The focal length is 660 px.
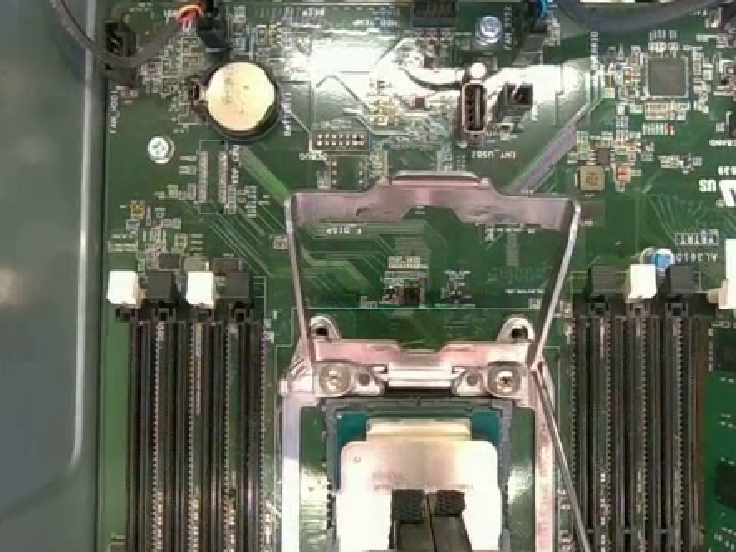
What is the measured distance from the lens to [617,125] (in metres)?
0.19

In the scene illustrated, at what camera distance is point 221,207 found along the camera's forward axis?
189 mm

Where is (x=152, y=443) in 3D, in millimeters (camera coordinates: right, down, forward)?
(-60, 47, 186)

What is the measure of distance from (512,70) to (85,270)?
0.436 feet

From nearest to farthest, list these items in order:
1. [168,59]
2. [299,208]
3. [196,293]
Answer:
1. [299,208]
2. [196,293]
3. [168,59]

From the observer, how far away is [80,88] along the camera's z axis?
0.18 m

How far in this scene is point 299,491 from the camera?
0.18 meters

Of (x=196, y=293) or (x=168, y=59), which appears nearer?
(x=196, y=293)

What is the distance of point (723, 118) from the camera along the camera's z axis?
7.28 inches

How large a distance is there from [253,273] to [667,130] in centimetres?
12.5

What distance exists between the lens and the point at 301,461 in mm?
184

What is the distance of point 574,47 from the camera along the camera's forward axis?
0.19 metres

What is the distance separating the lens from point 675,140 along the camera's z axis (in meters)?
0.18

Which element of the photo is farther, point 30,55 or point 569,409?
point 569,409

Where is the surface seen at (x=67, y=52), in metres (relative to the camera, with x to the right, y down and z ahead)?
(-0.079, -0.059, 0.174)

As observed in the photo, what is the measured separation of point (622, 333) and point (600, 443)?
31 mm

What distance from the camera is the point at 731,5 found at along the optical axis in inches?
7.17

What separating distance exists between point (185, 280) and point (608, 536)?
0.14m

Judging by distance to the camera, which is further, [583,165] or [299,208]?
[583,165]

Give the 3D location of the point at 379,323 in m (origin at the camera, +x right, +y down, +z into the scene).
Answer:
(0.003, 0.013, 0.187)

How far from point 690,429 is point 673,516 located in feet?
0.08

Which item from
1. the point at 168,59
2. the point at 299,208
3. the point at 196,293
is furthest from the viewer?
the point at 168,59

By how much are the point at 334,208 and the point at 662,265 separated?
95mm
